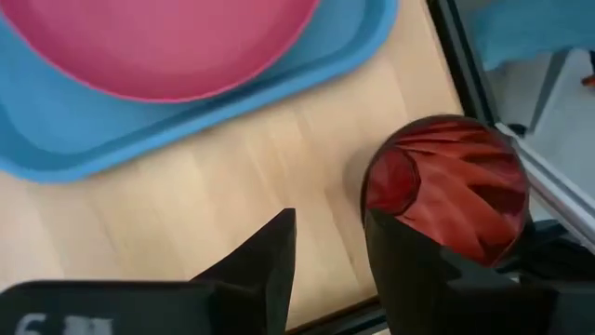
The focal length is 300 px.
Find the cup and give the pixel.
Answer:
[451, 187]

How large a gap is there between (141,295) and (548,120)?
1.261m

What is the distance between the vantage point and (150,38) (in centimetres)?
25.7

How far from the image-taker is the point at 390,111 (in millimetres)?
291

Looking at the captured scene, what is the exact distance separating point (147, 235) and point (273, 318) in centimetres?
24.8

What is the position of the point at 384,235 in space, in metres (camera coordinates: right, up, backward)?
(0.023, -0.018, -0.083)

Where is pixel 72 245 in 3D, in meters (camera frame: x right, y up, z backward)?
(-0.207, -0.068, -0.270)

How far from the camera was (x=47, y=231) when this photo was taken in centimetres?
26.6

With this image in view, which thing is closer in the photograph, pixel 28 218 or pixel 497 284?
pixel 497 284

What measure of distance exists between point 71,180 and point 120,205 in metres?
0.043

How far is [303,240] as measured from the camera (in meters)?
0.297

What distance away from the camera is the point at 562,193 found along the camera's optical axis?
0.208 m

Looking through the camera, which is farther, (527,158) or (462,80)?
(462,80)

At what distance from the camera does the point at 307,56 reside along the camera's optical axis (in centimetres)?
27.5

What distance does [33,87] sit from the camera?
0.840 ft

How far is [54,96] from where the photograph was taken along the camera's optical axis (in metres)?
0.258

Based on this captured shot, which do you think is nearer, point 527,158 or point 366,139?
point 527,158
